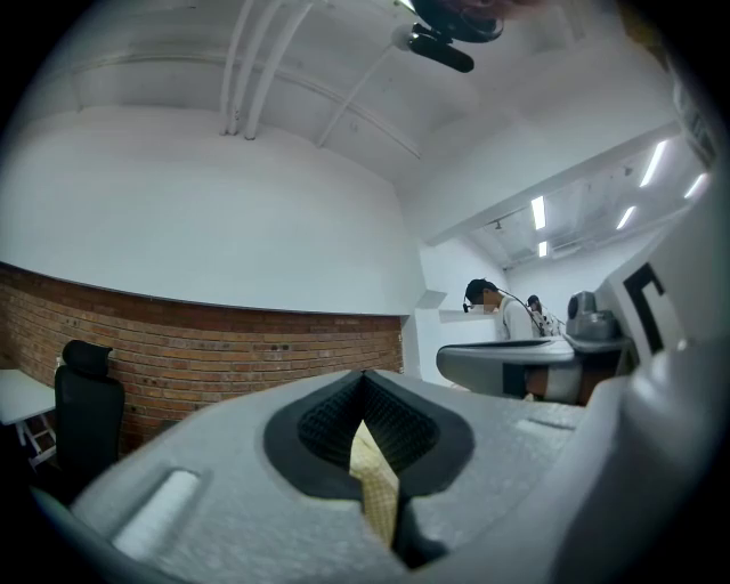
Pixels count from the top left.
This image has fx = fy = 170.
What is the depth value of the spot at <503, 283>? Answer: 4474 mm.
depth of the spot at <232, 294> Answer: 788 mm.
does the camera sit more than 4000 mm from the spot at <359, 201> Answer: No.
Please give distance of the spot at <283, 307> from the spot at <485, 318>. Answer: 3773 mm.
